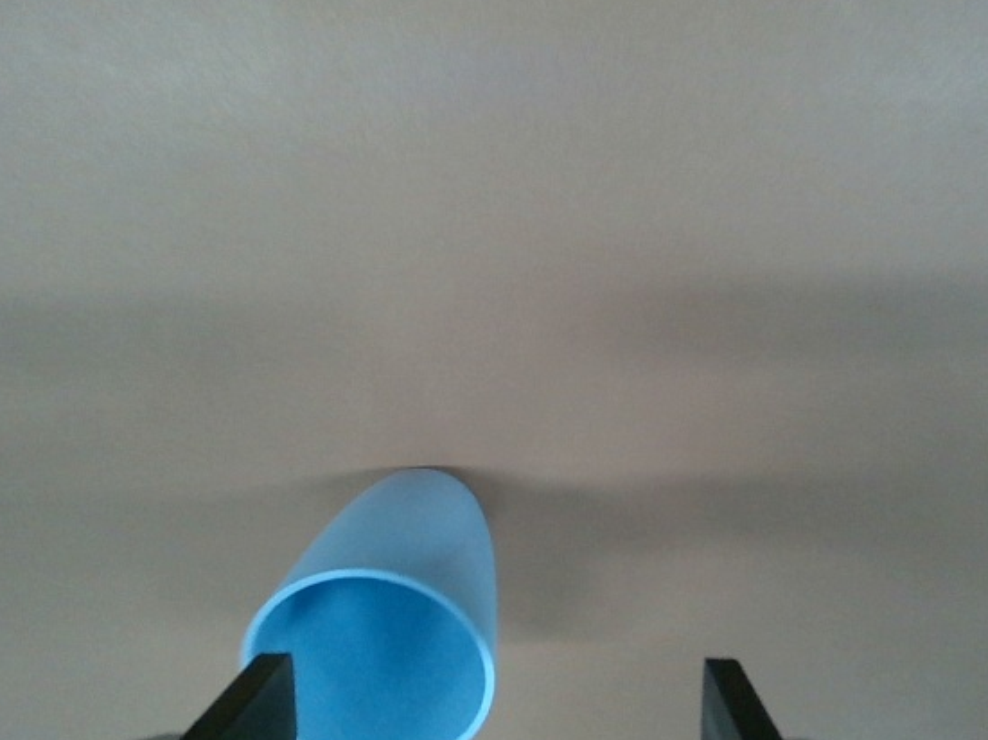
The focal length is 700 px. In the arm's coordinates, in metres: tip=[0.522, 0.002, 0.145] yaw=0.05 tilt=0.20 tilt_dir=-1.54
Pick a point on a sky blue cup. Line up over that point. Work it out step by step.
Sky blue cup: pixel (385, 615)
Spot straight below the gripper: (523, 453)
Offset right in the picture ≈ -0.057 m
Offset up in the picture ≈ -0.057 m
Picture right, in the arm's axes = (cos(yaw), sin(yaw)) = (cos(0.05), sin(0.05)) = (0.999, 0.050)
Picture up, in the arm's axes = (-sin(yaw), cos(yaw)) = (-0.050, 0.999)
Move = offset right · picture right + offset up · picture up = -0.057 · (0.999, 0.050) + (-0.057) · (-0.050, 0.999) = (-0.054, -0.060) m
Target = tip + move = (0.522, 0.002) + (-0.054, -0.060) = (0.468, -0.058) m
Length of the move = √((-0.054)² + (-0.060)²) = 0.081 m
Already lined up (within 0.02 m)? 0.081 ≥ 0.02, so no
